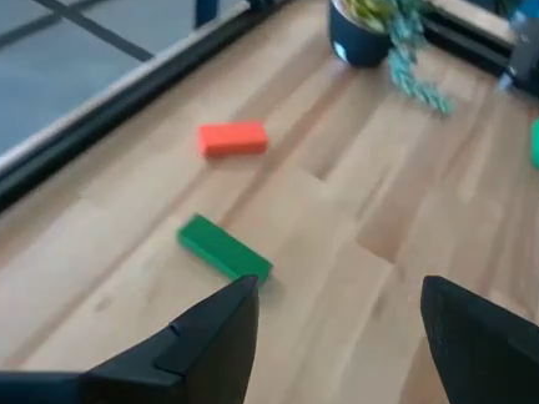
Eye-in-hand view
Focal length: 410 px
how much do we shift the wrist sideways to center the fingers on the small green rectangular wooden block at [203, 238]
Reply in plain English. -> It comes to 3.7 inches left.
From the camera, how far is the small green rectangular wooden block at [203, 238]? Reply in plain English. -> It's roughly 12.2 inches from the lens.
